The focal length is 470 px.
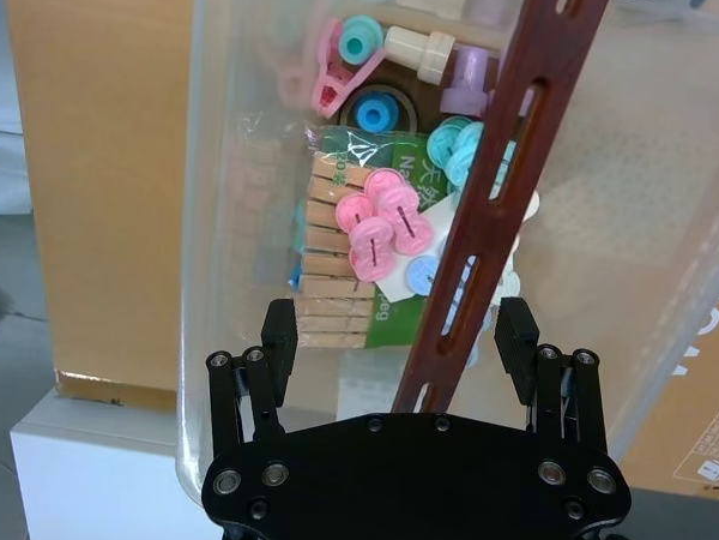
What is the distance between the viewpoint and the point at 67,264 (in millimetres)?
356

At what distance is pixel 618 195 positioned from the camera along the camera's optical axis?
0.990 ft

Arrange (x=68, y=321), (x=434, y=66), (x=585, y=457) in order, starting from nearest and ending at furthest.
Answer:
(x=585, y=457) < (x=434, y=66) < (x=68, y=321)

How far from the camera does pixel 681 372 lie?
372 mm

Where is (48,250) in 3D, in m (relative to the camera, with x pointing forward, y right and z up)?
(0.352, -0.233, 0.015)

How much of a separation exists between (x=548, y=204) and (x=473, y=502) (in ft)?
0.803

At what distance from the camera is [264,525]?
0.327ft

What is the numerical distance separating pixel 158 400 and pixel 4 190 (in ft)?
1.296

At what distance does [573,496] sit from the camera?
0.104 m

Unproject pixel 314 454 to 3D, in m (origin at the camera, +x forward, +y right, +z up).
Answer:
(0.116, -0.011, -0.045)

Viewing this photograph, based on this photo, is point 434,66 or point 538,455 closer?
point 538,455

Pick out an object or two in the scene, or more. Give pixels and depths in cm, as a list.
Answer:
- reddish-brown slotted handle bar (500, 203): 13.5 cm

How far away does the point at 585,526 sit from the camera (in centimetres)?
9.8

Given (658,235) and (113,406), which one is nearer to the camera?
(658,235)

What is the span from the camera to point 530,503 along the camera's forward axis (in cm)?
10.3

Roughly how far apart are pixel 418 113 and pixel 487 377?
0.628 ft

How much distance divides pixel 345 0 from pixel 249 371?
0.203 meters

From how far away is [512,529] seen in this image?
9.8 centimetres
